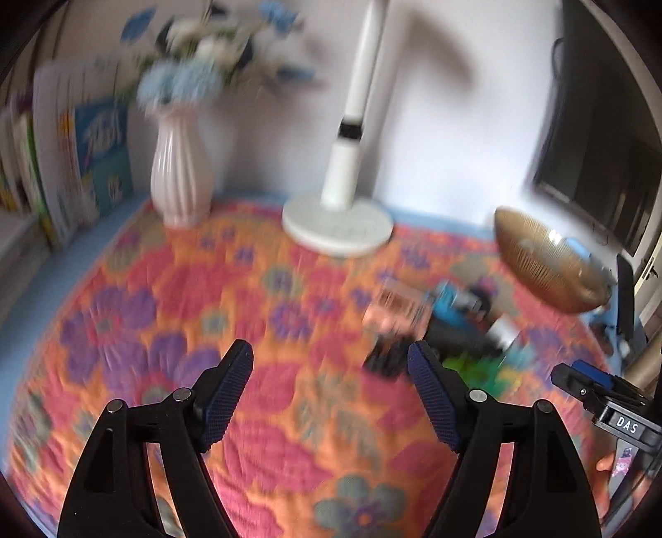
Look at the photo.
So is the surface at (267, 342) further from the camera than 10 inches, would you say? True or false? False.
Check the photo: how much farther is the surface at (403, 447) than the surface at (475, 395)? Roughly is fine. 3 inches.
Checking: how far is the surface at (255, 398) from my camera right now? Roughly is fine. 6 inches.
